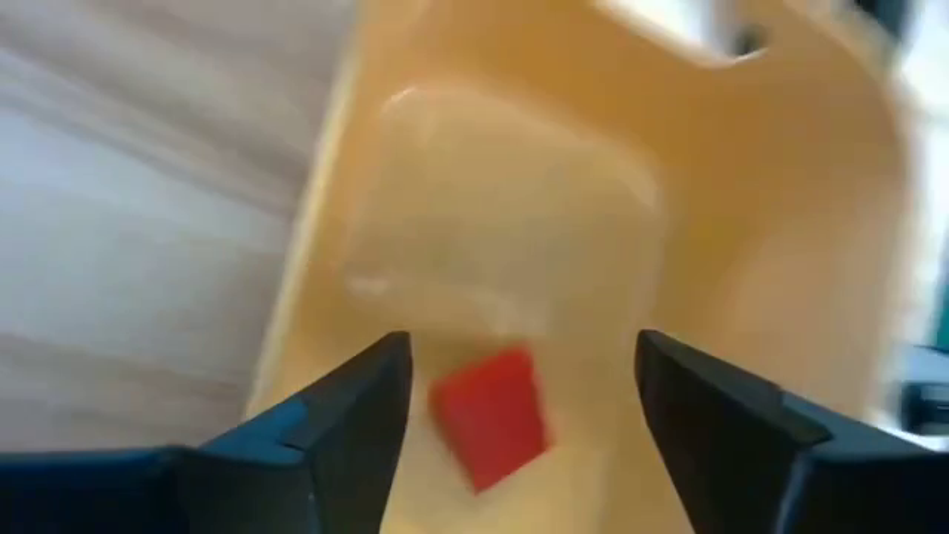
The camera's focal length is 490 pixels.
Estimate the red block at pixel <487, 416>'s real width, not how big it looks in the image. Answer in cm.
3.4 cm.

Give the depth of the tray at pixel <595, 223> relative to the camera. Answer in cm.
17.8 cm.

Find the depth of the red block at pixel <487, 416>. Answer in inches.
6.1 in.

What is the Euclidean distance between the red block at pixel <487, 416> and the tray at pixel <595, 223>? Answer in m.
0.079 m.

